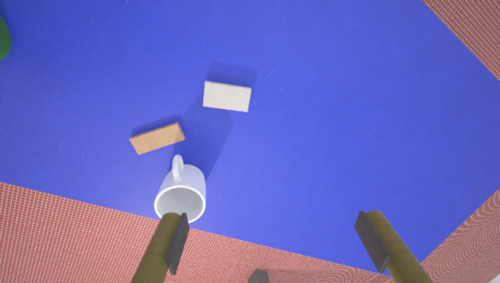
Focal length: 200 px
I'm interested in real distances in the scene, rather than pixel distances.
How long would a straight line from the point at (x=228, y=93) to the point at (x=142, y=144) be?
Around 7.2 inches

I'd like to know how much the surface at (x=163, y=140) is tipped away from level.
Around 0°

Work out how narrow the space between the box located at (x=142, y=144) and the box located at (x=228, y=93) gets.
Around 2.3 inches

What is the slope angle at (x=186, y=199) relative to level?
Around 84°

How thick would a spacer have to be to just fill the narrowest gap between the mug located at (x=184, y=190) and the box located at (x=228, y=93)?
Around 3.9 inches

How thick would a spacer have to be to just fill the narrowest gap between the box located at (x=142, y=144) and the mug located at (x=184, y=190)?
Around 1.0 inches

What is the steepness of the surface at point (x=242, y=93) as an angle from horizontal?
Around 0°

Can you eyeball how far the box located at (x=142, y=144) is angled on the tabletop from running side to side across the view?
Around 16°

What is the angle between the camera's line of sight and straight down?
Around 25°

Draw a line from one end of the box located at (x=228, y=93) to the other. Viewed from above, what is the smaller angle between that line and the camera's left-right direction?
Around 10°

